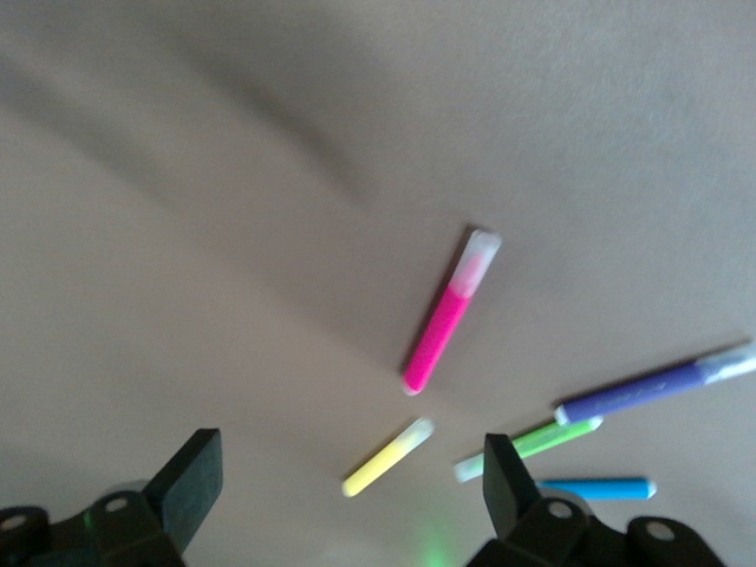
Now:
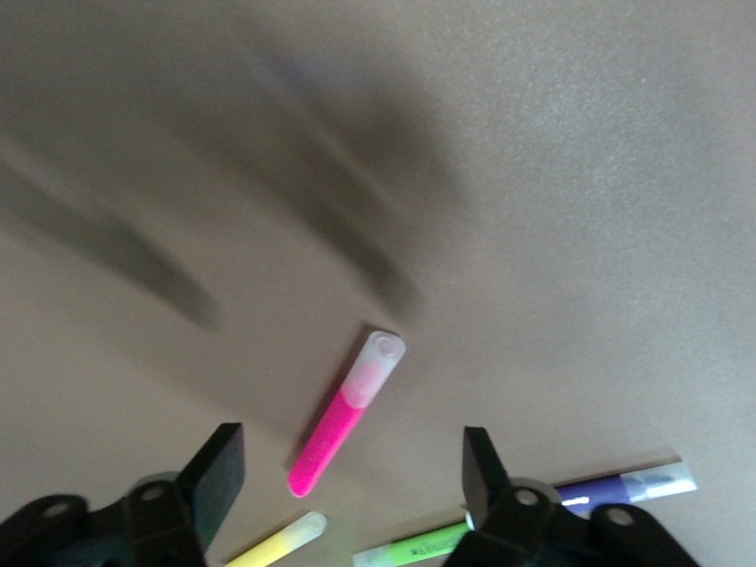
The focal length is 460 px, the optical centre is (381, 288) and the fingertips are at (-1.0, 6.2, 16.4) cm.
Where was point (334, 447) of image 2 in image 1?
[445, 339]
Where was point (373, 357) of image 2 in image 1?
[476, 250]
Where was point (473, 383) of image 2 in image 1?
[559, 273]
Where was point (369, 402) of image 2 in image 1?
[473, 291]
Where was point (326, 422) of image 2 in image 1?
[438, 315]
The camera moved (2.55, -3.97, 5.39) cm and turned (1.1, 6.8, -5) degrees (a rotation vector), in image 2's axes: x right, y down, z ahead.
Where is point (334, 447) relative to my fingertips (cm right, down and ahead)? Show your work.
In image 1: (445, 339)
Lens distortion: small
With the camera's turn undone = (445, 339) rotated by (-1.1, -6.8, 5) degrees = (385, 350)
Parallax in y = 350 − 447 = -97 px
Pixels from centre = 350 − 288 = 62 px
Depth = (focal length × move down − pixels from centre × move ahead) ÷ parallax = (460 × (-3.97) − 62 × 5.39) ÷ (-97) = (-1826.2 − 334.18) ÷ (-97) = -2160.38 ÷ (-97) = 22.3 cm
Right of the camera = (x − centre x) × depth ÷ focal length = (334 − 381) × 22.3 ÷ 460 = -2.3 cm
Down from the camera = (y − centre y) × depth ÷ focal length = (447 − 288) × 22.3 ÷ 460 = 7.7 cm
From the fingertips = (right, down, depth) − fingertips = (-2.3, 7.7, 22.3) − (-1.0, 6.2, 16.4) = (-1.3, 1.5, 5.9) cm
Is that point where the fingertips would close? no
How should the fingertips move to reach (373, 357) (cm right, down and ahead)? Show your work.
In image 1: (476, 250)
Lens distortion: small
With the camera's turn undone = (476, 250) rotated by (-1.1, -6.8, 5) degrees = (423, 265)
Parallax in y = 265 − 357 = -92 px
Pixels from centre = 265 − 288 = -23 px
Depth = (focal length × move down − pixels from centre × move ahead) ÷ parallax = (460 × (-3.97) − (-23) × 5.39) ÷ (-92) = (-1826.2 − (-123.97)) ÷ (-92) = -1702.23 ÷ (-92) = 18.5 cm
Right of the camera = (x − centre x) × depth ÷ focal length = (373 − 381) × 18.5 ÷ 460 = -0.3 cm
Down from the camera = (y − centre y) × depth ÷ focal length = (357 − 288) × 18.5 ÷ 460 = 2.8 cm
From the fingertips = (right, down, depth) − fingertips = (-0.3, 2.8, 18.5) − (-1.0, 6.2, 16.4) = (0.7, -3.4, 2.1) cm
Is that point where the fingertips would close? no
